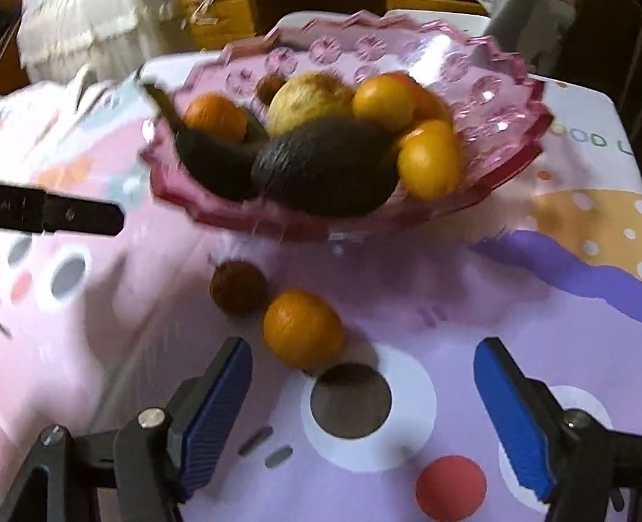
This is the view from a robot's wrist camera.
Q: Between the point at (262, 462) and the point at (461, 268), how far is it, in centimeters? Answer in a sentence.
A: The Euclidean distance from the point at (461, 268) to the point at (262, 462) measures 15.5 centimeters.
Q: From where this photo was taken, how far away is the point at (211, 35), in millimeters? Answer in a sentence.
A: The distance from the camera to the point at (211, 35) is 1242 millimeters.
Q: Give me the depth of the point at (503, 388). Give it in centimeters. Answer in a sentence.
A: From the viewpoint of this photo, the point at (503, 388) is 8.6 centimeters away.
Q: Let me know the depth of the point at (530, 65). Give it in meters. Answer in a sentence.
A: The point at (530, 65) has a depth from the camera of 0.438 meters.
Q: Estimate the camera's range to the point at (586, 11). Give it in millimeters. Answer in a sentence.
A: Looking through the camera, the point at (586, 11) is about 471 millimeters away.
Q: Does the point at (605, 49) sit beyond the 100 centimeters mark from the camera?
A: no
